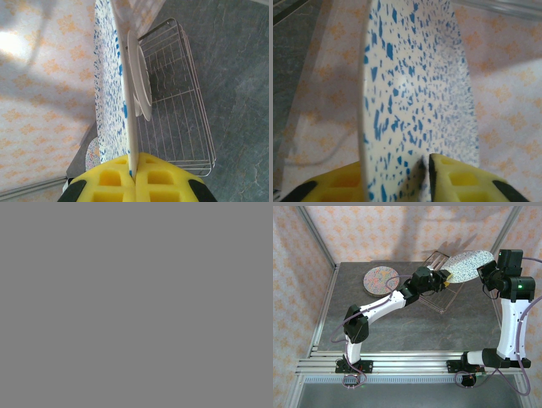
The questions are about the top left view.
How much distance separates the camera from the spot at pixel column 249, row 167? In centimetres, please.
About 38.5 centimetres.
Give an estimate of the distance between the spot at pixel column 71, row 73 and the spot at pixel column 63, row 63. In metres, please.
About 0.048 metres.
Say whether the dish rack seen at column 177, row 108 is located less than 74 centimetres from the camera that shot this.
Yes.
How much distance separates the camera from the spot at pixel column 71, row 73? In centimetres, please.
About 58.0 centimetres.
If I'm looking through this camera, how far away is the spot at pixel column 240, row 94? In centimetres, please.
About 41.2 centimetres.
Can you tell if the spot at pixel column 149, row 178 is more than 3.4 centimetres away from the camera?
Yes.
